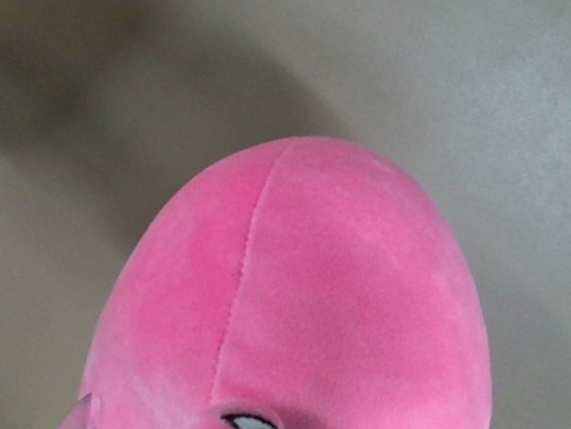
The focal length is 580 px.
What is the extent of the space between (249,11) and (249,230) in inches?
10.53

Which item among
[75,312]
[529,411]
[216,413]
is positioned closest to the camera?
[216,413]

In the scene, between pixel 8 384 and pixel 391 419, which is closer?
pixel 391 419

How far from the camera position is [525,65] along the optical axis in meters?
0.384

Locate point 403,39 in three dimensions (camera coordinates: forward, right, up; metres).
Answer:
(0.394, 0.078, 0.115)

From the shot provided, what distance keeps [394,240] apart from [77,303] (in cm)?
37.9

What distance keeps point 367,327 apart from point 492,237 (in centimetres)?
27.3

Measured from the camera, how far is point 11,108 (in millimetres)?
458

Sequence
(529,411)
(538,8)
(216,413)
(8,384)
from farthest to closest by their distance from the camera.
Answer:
1. (8,384)
2. (529,411)
3. (538,8)
4. (216,413)

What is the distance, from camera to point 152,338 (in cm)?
17.2

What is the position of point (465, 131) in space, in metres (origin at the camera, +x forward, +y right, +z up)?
(0.400, 0.122, 0.056)

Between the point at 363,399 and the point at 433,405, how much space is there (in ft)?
0.087

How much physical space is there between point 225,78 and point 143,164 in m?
0.092

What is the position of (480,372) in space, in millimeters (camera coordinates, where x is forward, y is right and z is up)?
(189, 65, -53)

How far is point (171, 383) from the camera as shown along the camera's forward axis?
0.161m

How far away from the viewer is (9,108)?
0.458 meters

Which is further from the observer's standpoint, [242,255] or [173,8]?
[173,8]

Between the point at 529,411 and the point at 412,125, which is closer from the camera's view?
the point at 412,125

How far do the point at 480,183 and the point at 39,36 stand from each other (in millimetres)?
339

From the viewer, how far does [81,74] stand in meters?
0.440

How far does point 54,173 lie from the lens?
0.464m

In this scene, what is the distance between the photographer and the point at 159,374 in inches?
6.48

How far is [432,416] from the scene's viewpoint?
17.2 centimetres
